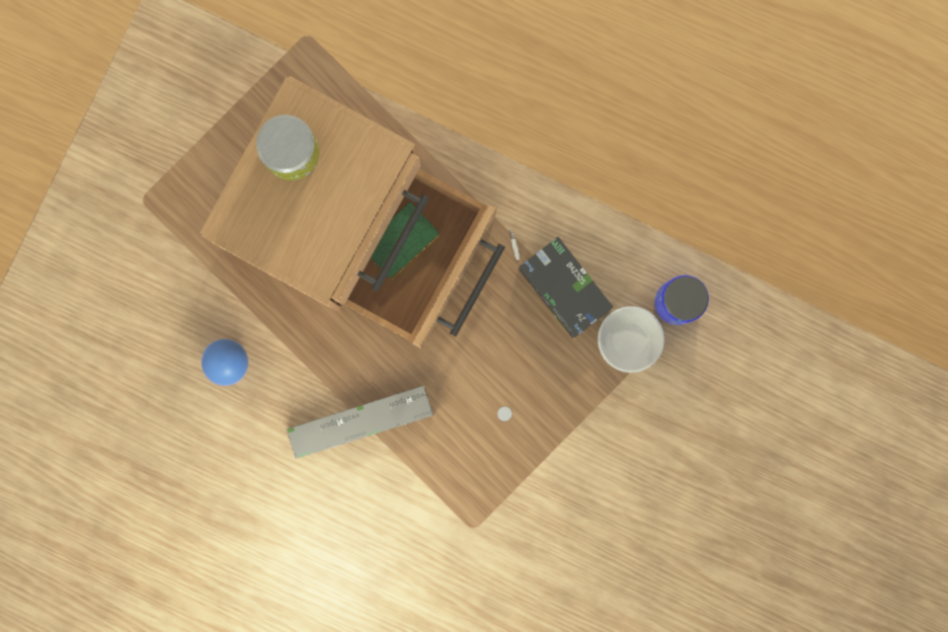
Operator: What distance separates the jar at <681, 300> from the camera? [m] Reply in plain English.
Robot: Relative to the camera, the jar at <681, 300> sits at a depth of 3.07m.
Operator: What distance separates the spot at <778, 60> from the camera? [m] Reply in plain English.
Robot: Relative to the camera, the spot at <778, 60> sits at a depth of 3.88m.
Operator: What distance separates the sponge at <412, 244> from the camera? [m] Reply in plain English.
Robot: Relative to the camera, the sponge at <412, 244> sits at a depth of 3.16m.
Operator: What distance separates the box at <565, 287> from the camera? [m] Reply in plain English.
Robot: Relative to the camera, the box at <565, 287> sits at a depth of 3.14m.
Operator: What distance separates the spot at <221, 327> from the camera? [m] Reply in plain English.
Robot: Relative to the camera, the spot at <221, 327> sits at a depth of 3.21m.
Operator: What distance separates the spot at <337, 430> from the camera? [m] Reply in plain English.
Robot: Relative to the camera, the spot at <337, 430> sits at a depth of 3.17m.
